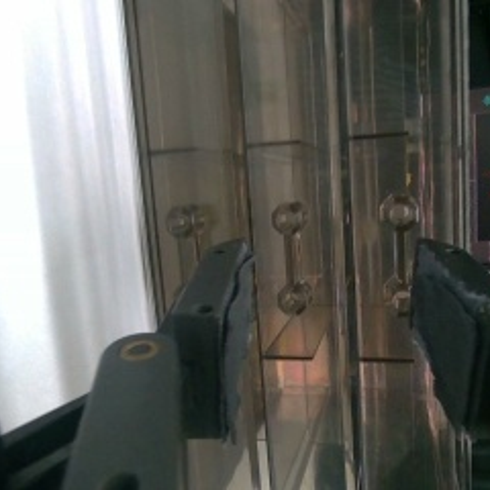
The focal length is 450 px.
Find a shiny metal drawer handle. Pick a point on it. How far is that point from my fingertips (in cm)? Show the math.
Where the fingertips would meet: pixel (328, 270), depth ≈ 11.2 cm
Shiny metal drawer handle: pixel (288, 213), depth ≈ 13.5 cm
Forward = object depth - fingertip depth = 13.5 - 11.2 = 2.3 cm
Right of the fingertips ≈ -1.0 cm
Down from the fingertips ≈ -1.6 cm
Total distance = sqrt(forward^2 + right^2 + down^2) = sqrt(2.3^2 + (-1.0)^2 + (-1.6)^2) = 3.0 cm
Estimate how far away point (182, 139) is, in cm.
14.2
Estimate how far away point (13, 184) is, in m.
0.10
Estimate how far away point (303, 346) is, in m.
0.14
